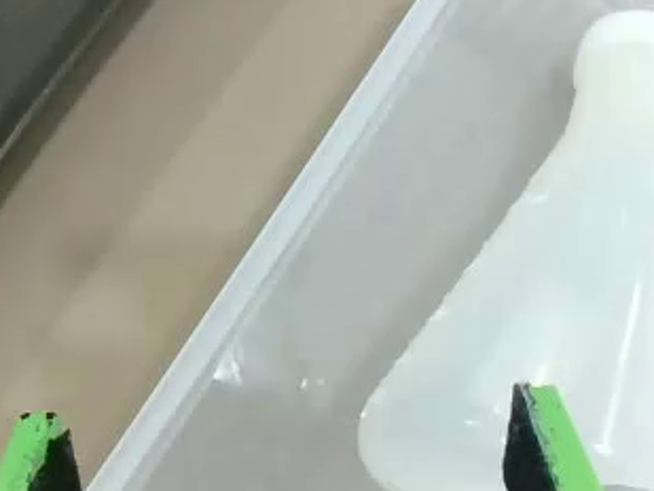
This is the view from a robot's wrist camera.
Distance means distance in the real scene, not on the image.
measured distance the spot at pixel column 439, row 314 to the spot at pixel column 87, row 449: 122 mm
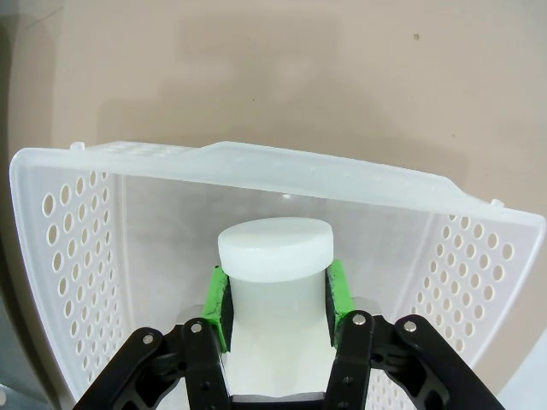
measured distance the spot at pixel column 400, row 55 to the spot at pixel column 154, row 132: 135 mm
